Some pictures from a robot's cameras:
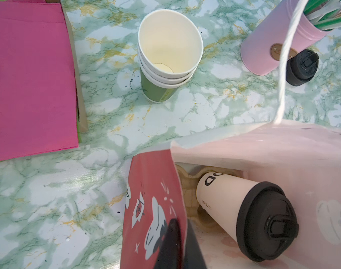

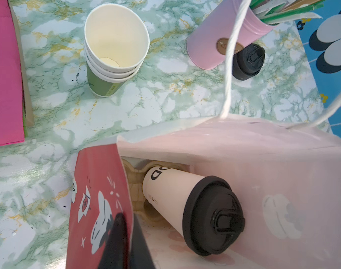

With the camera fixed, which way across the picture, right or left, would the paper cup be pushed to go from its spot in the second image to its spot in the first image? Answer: right
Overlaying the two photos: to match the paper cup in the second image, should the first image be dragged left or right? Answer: left
